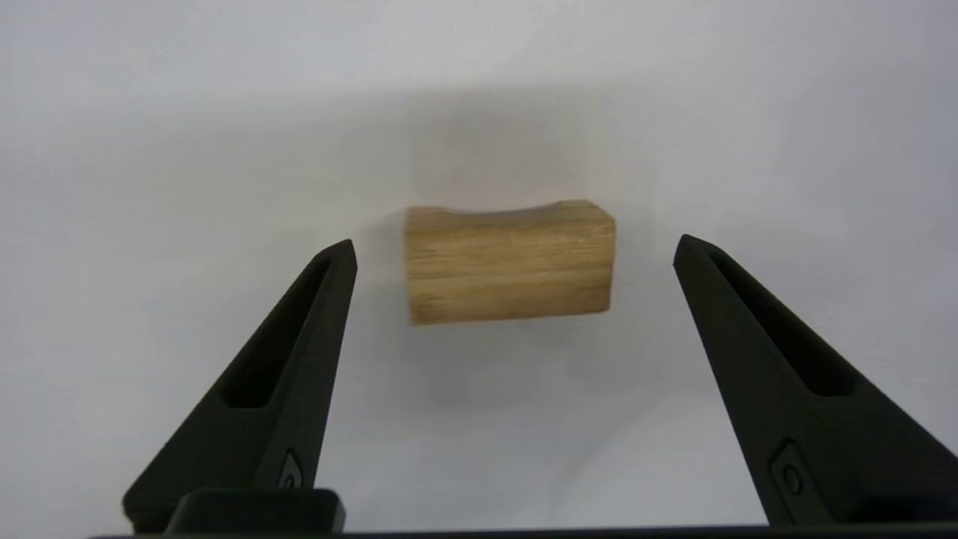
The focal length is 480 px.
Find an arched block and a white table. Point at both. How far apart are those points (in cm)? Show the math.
Arched block: at (510, 263), depth ≈ 12.7 cm
White table: at (149, 149), depth ≈ 13.9 cm
Gap in the image plane ≈ 10.9 cm
Depth gap = 13.9 - 12.7 = 1.2 cm
Distance = sqrt(gap in the image plane^2 + depth gap^2) = sqrt(10.9^2 + 1.2^2) = 11.0 cm
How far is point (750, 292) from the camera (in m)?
0.099
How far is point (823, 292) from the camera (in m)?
0.176
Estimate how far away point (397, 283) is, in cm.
15.9
